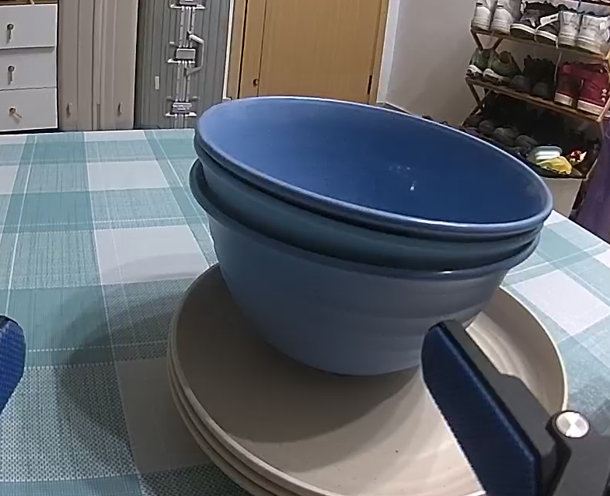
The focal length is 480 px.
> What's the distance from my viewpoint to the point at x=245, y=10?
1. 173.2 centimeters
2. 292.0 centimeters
2.
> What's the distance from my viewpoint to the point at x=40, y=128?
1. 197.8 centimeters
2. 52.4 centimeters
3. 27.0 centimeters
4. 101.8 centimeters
1.
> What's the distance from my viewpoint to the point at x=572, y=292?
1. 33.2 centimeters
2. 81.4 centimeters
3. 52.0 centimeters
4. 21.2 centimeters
3.
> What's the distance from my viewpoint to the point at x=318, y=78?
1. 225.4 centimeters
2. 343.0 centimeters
2.
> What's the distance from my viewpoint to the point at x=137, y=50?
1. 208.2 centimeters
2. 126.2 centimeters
1.
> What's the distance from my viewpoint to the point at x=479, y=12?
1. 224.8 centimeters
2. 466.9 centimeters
1.
